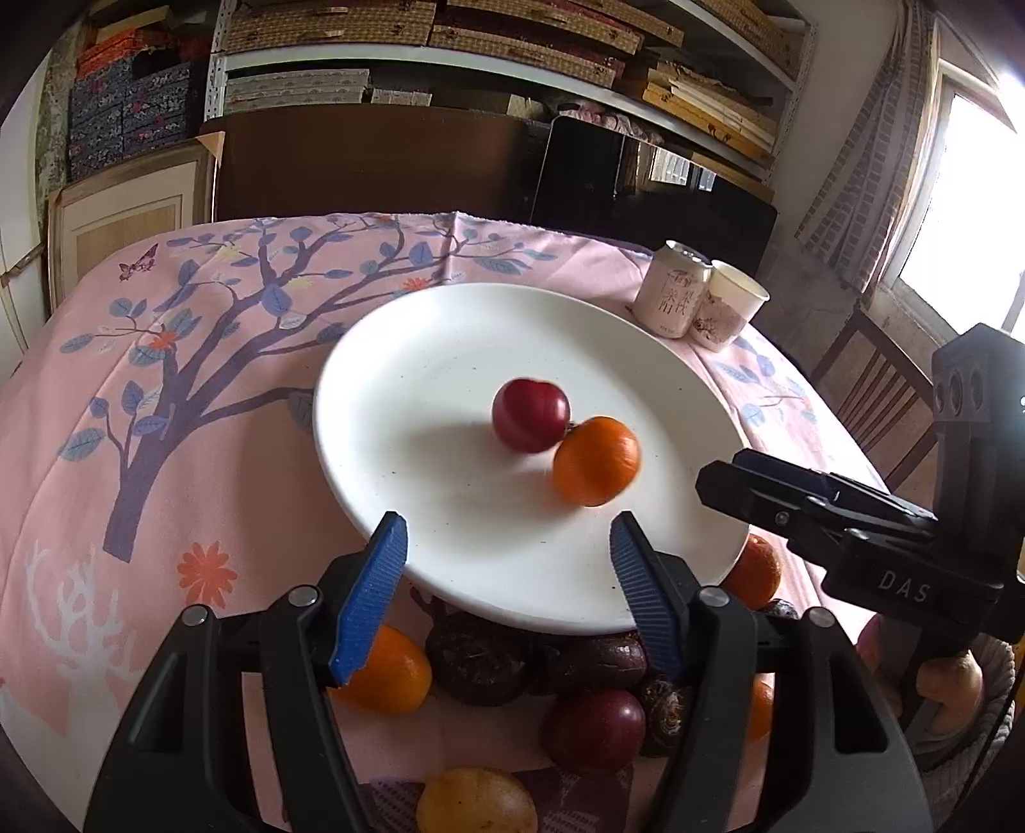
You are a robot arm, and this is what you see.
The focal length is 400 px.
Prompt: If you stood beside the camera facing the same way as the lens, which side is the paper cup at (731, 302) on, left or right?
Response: right

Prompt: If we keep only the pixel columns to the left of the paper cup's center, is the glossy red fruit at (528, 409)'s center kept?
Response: yes

